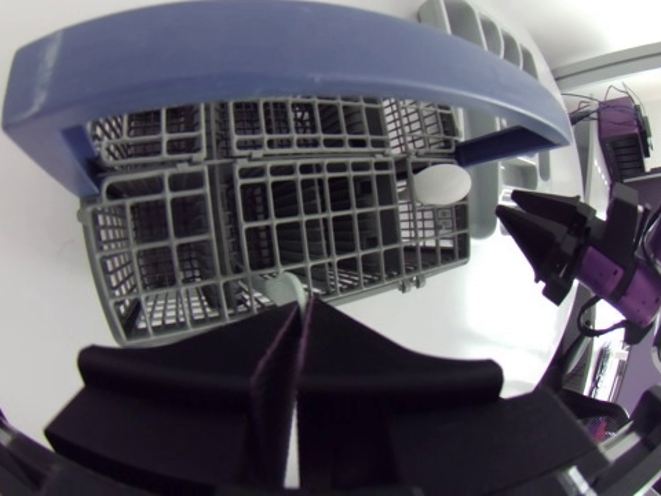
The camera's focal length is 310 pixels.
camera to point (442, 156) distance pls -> about 7.3 inches
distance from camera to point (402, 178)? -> about 7.0 inches
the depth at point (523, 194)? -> about 11.4 inches
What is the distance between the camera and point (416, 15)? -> about 13.5 inches
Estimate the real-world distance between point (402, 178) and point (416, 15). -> about 13.4 inches
